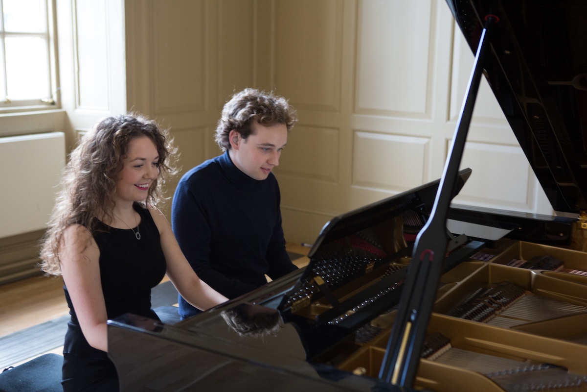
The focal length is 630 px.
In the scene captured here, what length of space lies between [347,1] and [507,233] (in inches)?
107

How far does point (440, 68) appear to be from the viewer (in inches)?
163

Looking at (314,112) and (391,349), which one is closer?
(391,349)

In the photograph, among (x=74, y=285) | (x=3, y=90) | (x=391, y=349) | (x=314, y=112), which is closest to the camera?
(x=391, y=349)

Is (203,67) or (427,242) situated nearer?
(427,242)

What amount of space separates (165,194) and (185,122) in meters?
0.54

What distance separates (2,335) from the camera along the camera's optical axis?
3.11 m

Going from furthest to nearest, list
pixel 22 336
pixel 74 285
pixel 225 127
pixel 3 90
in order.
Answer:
1. pixel 3 90
2. pixel 22 336
3. pixel 225 127
4. pixel 74 285

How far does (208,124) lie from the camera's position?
4.66 meters

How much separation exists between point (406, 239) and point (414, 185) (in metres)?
2.51

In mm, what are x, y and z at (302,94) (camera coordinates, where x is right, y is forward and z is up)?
(69, 4781, 769)

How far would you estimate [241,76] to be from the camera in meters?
4.88

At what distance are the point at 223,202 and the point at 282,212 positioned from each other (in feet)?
9.53

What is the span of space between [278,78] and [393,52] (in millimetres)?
977

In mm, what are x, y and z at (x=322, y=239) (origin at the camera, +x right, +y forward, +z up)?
(62, 1346, -93)

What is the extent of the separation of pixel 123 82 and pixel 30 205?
949mm

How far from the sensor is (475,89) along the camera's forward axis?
1353mm

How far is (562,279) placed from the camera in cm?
190

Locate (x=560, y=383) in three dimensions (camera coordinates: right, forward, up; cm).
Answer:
(56, 133, -40)

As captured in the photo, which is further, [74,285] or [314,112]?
[314,112]

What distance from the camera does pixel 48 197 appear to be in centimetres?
399

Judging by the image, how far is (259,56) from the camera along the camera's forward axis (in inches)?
195

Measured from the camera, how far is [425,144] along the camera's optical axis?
4.26 metres
